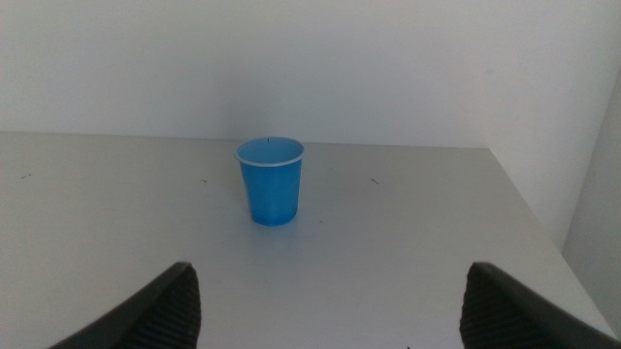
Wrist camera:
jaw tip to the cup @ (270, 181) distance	29.9 centimetres
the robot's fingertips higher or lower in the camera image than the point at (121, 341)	higher
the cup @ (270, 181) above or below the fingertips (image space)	above
